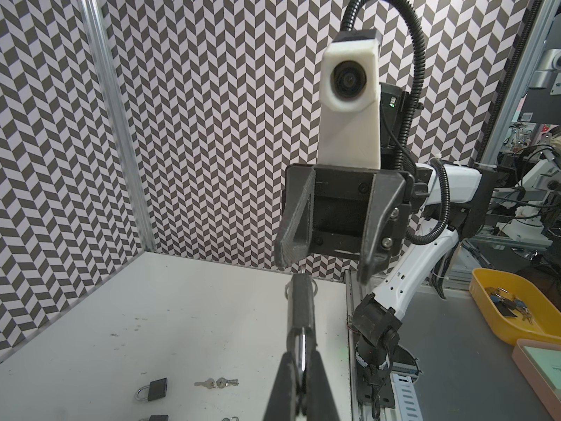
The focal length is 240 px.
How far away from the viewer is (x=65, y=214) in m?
0.631

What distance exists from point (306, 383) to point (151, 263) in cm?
83.6

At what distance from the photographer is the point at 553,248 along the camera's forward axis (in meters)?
0.933

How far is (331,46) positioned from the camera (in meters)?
0.145

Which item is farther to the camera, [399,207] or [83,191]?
[83,191]

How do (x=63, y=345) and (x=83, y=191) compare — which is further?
(x=83, y=191)

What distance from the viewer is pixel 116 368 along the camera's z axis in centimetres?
47.0

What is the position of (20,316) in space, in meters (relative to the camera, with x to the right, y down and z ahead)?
(-0.573, 0.221, 0.544)

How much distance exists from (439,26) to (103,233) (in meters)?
1.001

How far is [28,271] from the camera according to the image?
557mm

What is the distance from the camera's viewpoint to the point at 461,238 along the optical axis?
0.420m

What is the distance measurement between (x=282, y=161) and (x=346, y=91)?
559 mm

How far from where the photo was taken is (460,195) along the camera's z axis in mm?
367

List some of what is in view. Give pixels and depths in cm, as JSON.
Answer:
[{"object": "black padlock", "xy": [153, 389], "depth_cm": 42.6}, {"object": "yellow tray", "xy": [499, 291], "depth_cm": 66.5}]

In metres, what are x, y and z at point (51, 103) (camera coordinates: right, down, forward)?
(-0.519, -0.223, 0.598)

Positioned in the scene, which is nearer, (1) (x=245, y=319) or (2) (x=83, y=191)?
(1) (x=245, y=319)

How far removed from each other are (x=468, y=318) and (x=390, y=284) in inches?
14.68

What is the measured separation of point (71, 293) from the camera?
647 millimetres
